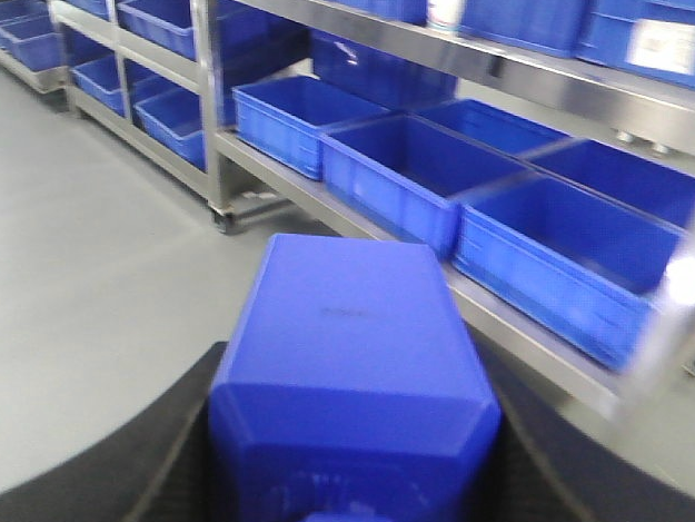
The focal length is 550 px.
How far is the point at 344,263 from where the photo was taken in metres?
0.140

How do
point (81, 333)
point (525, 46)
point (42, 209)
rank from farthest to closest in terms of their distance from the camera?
point (42, 209)
point (81, 333)
point (525, 46)

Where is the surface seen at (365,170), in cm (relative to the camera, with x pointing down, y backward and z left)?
(-22.7, -137.3, -4.5)

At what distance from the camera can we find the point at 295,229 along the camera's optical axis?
2072 mm

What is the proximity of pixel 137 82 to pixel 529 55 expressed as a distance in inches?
73.04

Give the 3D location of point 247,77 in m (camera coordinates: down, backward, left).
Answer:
(-0.630, -1.872, 0.342)

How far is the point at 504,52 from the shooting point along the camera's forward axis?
93.4 centimetres

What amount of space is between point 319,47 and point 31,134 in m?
1.607

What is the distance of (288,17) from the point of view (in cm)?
132.0

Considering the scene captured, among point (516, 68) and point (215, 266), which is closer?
point (516, 68)

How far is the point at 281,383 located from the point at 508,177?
1.304m

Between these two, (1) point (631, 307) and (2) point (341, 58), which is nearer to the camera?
(1) point (631, 307)

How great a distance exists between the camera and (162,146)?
2205 mm

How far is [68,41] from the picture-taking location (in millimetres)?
2683

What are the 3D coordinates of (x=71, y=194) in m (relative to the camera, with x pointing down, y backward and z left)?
(-0.267, -2.199, 1.096)

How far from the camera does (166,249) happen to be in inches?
75.56

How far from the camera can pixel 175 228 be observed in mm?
2038

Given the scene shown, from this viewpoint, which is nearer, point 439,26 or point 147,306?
point 439,26

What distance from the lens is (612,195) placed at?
149.8 cm

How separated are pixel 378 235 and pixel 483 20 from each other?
1.687 feet

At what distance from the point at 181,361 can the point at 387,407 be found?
148.3 cm

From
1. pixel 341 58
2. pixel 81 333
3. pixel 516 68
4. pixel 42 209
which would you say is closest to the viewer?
pixel 516 68

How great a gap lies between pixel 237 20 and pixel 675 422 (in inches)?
66.95
